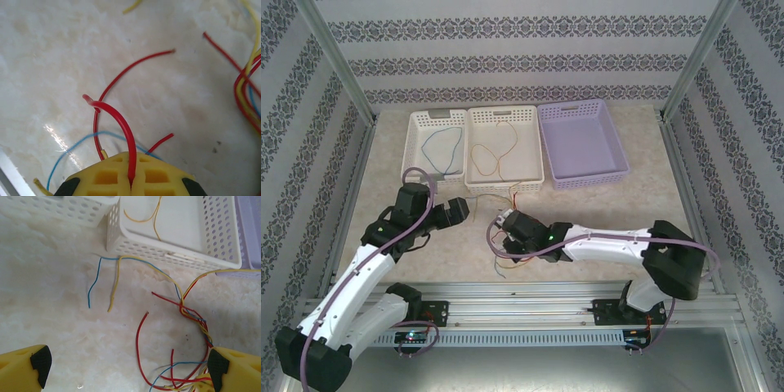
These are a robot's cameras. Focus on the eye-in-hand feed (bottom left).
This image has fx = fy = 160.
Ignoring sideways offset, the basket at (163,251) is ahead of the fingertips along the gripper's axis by 7 in.
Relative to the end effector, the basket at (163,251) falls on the right.
